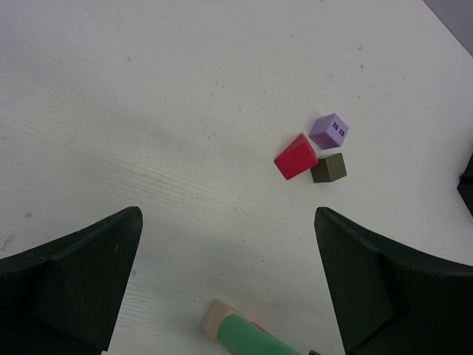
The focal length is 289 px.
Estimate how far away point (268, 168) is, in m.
0.322
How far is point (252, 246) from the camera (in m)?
0.305
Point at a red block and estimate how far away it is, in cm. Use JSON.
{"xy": [296, 157], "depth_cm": 32.1}
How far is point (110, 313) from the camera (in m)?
0.116
